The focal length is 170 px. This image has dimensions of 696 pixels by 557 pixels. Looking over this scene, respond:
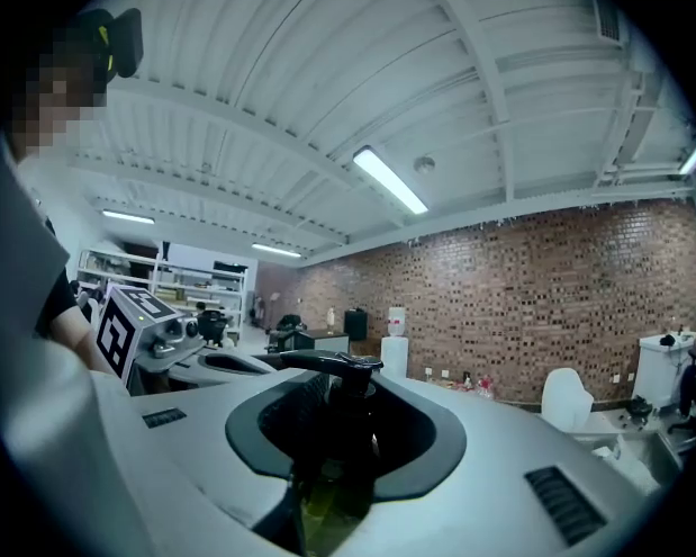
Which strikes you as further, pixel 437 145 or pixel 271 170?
pixel 271 170

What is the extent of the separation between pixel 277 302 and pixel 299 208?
18.022 ft

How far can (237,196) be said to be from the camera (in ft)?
9.563

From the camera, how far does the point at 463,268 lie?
2.686m

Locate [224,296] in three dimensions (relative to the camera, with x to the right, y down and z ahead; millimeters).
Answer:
(-3769, 540, 4463)

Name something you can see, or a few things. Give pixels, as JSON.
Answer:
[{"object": "black pump", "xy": [343, 369]}]

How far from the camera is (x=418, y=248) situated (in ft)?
11.087

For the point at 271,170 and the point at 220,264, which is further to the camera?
the point at 220,264

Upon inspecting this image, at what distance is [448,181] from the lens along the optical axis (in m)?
2.364

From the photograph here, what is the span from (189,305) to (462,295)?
20.919 feet

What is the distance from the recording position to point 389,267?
384.5 cm

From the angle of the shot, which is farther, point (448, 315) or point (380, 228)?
point (380, 228)

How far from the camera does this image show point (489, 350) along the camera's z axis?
2171 mm

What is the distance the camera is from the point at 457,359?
2520 millimetres

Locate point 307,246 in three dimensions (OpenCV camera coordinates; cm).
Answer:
(-148.8, -116.3, 607.2)

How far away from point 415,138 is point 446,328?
117.90 inches

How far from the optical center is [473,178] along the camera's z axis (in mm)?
2154

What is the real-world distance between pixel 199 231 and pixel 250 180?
3.151 metres
